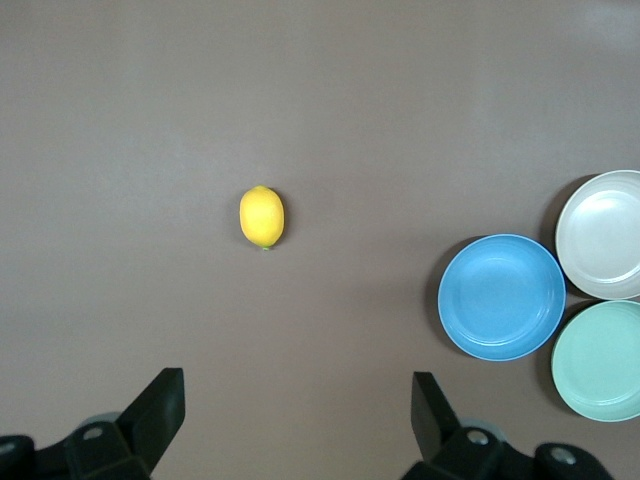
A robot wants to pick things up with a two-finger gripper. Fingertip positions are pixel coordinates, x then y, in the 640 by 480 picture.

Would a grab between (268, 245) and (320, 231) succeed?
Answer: No

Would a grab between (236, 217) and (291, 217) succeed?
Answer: Yes

